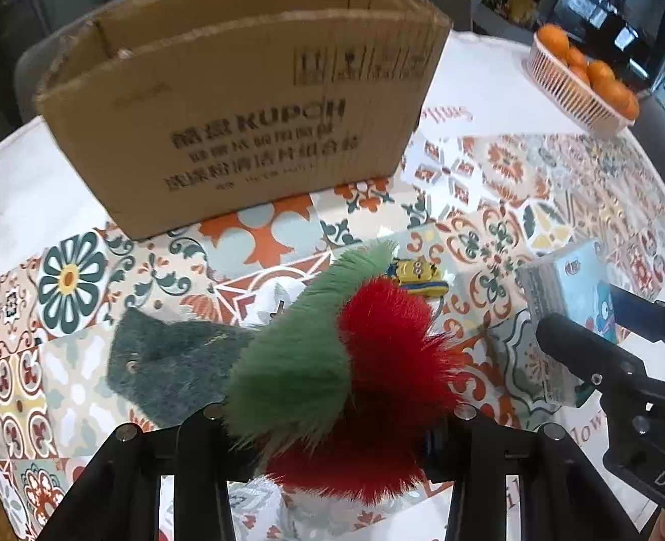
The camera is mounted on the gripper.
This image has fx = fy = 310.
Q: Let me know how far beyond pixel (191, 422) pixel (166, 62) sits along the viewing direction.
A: My estimate is 3.2 cm.
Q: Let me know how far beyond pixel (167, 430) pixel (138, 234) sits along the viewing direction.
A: My estimate is 13.5 cm.
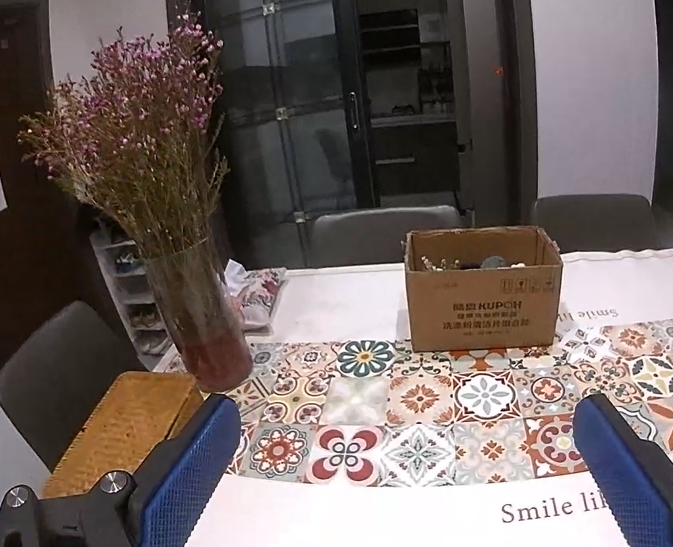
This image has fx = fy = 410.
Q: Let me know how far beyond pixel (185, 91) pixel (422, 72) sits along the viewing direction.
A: My estimate is 297.5 cm.
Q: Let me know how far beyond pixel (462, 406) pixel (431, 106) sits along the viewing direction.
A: My estimate is 302.1 cm.
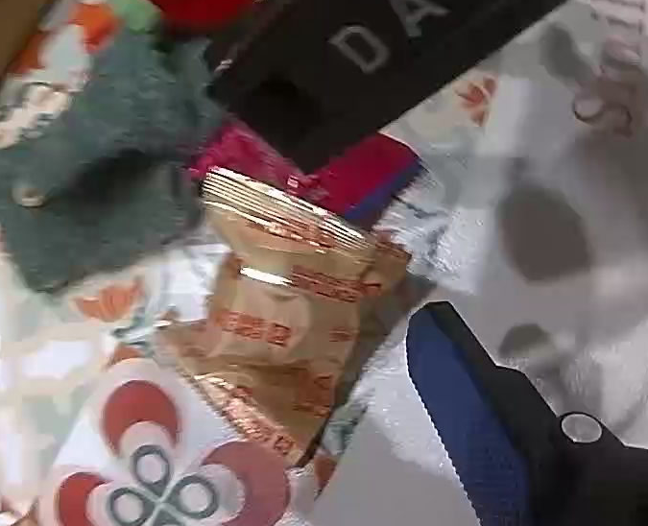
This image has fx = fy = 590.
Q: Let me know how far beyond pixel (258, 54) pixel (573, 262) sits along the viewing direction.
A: My estimate is 11.3 cm.
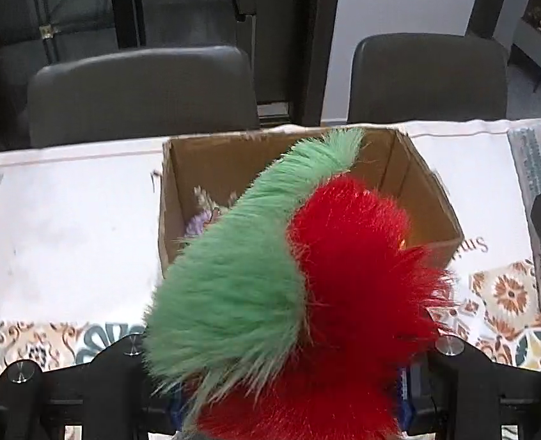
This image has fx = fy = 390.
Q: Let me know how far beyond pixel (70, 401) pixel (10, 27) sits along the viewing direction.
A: My estimate is 110.0 cm.
